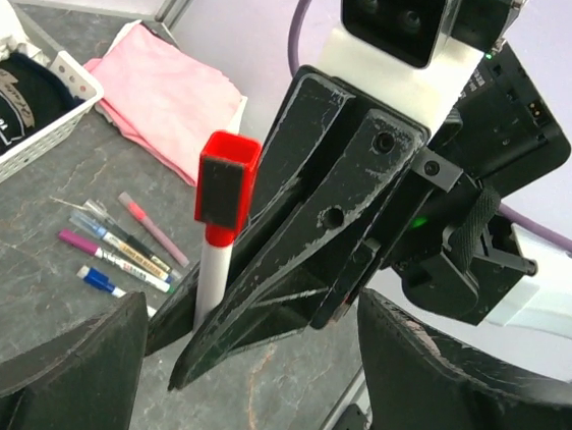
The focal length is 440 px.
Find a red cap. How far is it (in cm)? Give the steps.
Location: (230, 154)
Edge pixels: (198, 184), (251, 195)
Apparent span = √((251 − 198)² + (195 − 184)²) = 54 px
Physical span ≈ 1.4 cm
Depth = focal length × physical span / apparent span = 440 × 1.4 / 54 = 11.4 cm
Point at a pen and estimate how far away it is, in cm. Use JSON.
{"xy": [68, 237], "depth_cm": 46.4}
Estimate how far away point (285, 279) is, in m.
0.18
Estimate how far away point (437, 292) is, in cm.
26.4
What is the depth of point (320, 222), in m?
0.16
